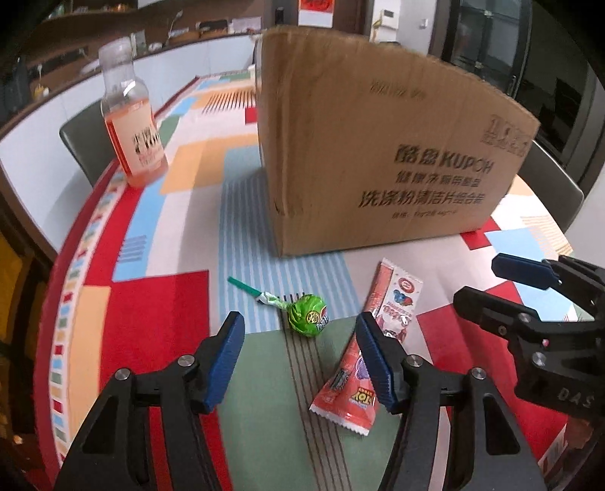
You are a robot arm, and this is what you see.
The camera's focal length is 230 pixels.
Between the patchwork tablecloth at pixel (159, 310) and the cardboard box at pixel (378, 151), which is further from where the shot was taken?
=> patchwork tablecloth
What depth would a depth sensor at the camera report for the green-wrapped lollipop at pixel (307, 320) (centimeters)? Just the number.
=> 13.1
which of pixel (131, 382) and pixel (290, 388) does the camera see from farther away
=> pixel (290, 388)
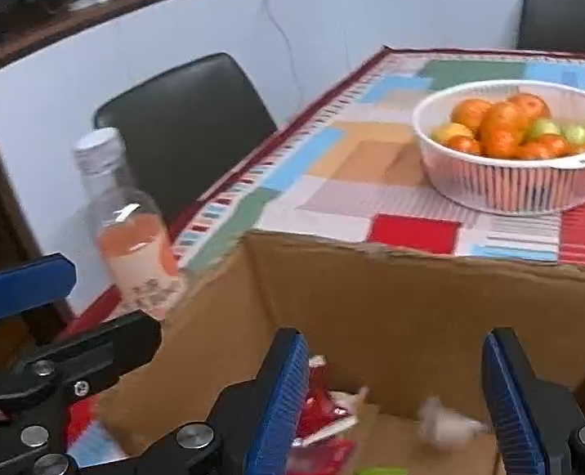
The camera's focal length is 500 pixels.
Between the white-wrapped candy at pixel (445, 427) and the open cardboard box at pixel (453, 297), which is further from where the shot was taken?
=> white-wrapped candy
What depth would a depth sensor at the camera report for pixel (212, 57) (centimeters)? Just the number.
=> 98.7
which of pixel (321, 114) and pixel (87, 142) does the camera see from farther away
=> pixel (321, 114)
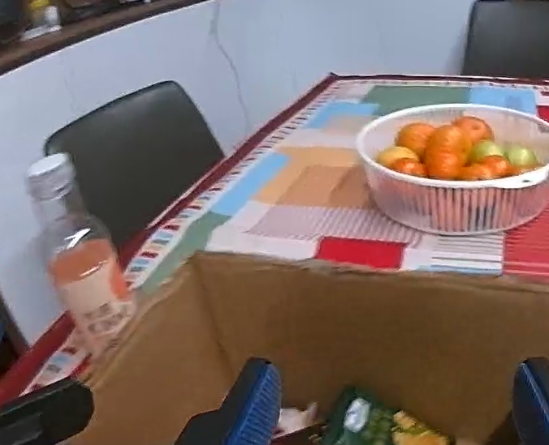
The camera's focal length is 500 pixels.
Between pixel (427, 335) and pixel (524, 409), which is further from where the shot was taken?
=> pixel (427, 335)
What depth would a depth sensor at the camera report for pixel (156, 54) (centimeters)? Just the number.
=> 133.2
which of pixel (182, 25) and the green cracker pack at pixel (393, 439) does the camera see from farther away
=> pixel (182, 25)
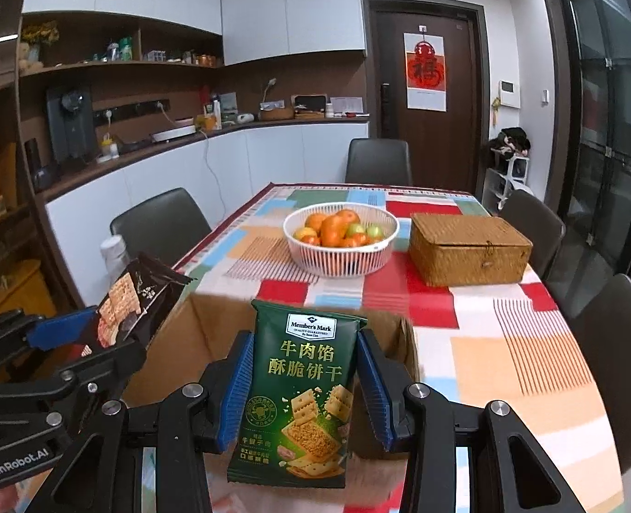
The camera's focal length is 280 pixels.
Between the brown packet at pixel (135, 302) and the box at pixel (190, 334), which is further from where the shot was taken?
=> box
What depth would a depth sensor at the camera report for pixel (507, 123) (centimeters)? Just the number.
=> 169.8
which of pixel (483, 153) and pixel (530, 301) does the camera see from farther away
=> pixel (483, 153)
